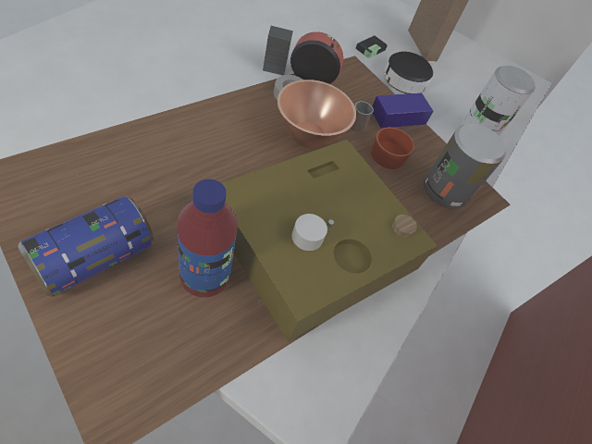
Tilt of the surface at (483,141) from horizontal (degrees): 0
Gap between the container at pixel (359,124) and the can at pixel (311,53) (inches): 3
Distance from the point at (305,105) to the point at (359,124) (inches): 4
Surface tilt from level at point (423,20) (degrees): 90
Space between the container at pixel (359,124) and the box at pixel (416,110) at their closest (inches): 1
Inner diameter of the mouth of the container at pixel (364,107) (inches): 1
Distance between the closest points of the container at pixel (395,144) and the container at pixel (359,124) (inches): 1
